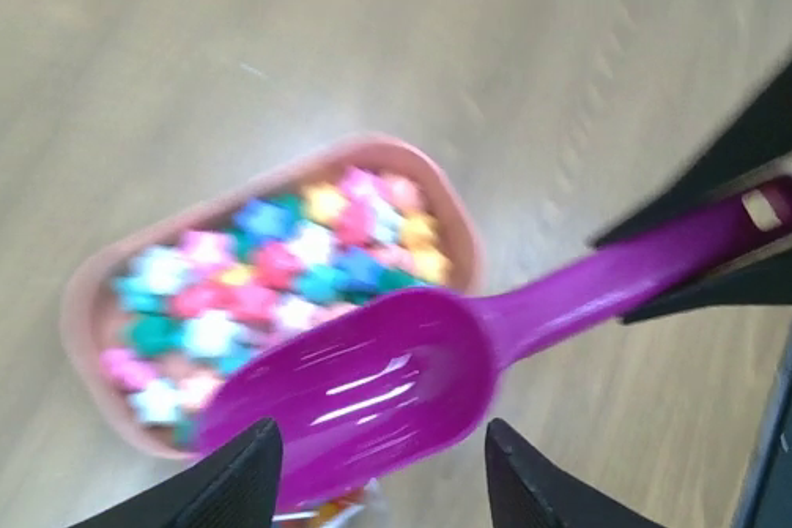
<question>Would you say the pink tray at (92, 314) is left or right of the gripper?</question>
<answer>left</answer>
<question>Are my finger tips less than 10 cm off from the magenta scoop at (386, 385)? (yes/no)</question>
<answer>yes</answer>
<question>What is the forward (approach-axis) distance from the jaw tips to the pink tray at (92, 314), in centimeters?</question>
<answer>12.3 cm</answer>
